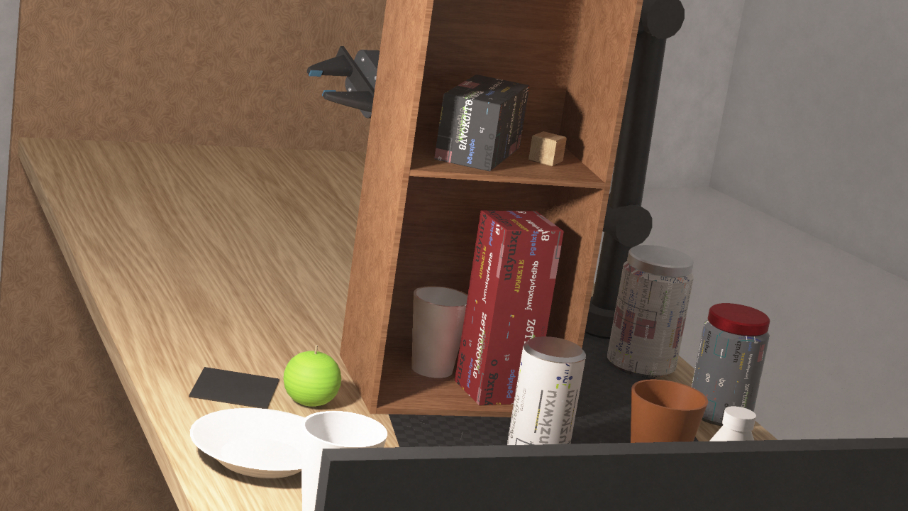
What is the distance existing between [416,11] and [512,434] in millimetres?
453

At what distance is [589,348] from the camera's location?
2263 millimetres

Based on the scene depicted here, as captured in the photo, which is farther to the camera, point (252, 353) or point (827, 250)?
point (827, 250)

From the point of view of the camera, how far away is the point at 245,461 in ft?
5.919

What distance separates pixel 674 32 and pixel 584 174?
0.309 meters

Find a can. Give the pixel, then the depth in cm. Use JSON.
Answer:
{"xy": [547, 392], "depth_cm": 187.7}

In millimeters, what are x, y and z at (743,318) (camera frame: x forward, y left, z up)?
(2060, -327, -71)

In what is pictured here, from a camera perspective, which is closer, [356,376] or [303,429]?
[303,429]

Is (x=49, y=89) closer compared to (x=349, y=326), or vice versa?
(x=349, y=326)

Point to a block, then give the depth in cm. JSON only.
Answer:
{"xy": [547, 148], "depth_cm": 198.3}

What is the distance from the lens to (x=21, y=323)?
2902 mm

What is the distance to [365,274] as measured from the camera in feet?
6.632

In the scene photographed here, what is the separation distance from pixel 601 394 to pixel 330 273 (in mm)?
454

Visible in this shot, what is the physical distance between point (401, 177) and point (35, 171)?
36.74 inches

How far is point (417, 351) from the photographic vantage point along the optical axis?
2076 mm

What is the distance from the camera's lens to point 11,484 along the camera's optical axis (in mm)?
2989

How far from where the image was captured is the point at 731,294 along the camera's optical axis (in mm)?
5633

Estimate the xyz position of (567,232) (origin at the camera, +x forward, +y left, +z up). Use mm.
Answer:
(2057, -128, 26)

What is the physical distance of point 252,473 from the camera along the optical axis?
5.819ft
